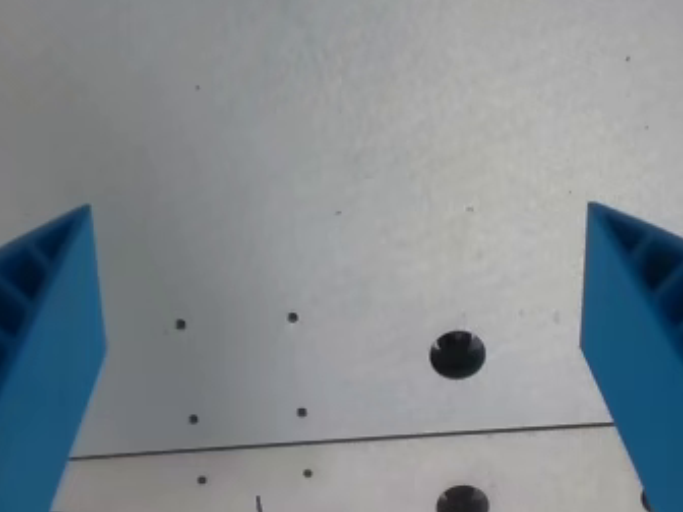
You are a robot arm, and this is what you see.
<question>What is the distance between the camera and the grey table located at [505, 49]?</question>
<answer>35.2 cm.</answer>
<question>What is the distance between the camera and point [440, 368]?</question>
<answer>40.0 cm.</answer>
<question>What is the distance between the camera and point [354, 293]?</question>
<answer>38.7 cm.</answer>
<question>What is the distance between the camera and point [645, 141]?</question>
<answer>36.5 cm.</answer>
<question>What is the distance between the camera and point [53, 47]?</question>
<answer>35.1 cm.</answer>
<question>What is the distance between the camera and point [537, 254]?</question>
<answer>38.1 cm.</answer>
